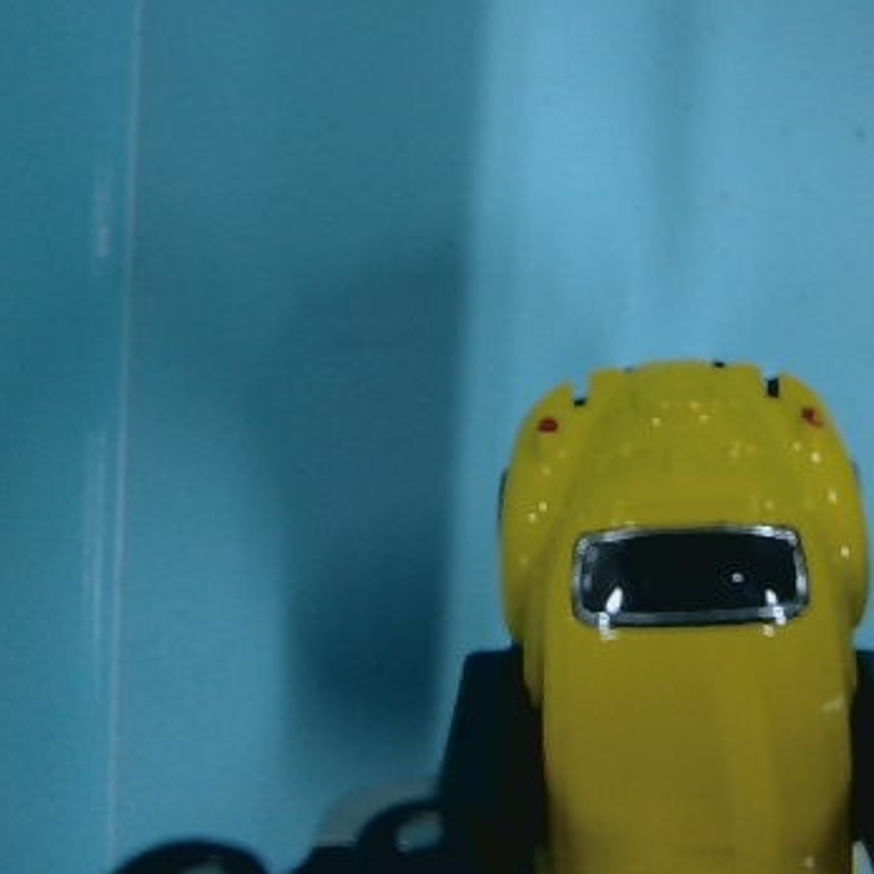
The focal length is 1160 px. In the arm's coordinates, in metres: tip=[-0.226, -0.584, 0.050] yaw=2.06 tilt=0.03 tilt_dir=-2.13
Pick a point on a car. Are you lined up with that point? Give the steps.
Car: pixel (681, 505)
Spot straight below the gripper: (688, 727)
Error right in the image: about -0.001 m
Error up in the image: about 0.034 m
Image right, in the arm's axes = (cos(yaw), sin(yaw)) = (cos(2.06), sin(2.06)) = (-0.470, 0.883)
Image up, in the arm's axes = (-sin(yaw), cos(yaw)) = (-0.883, -0.470)
Move = error right * image right + error up * image up = -0.001 * (-0.470, 0.883) + 0.034 * (-0.883, -0.470) = (-0.030, -0.017) m
Target = tip + move = (-0.226, -0.584) + (-0.030, -0.017) = (-0.256, -0.601) m
Distance to move = sqrt((-0.030)^2 + (-0.017)^2) = 0.034 m
Lined up (within 0.02 m)? 0.034 >= 0.02, so no
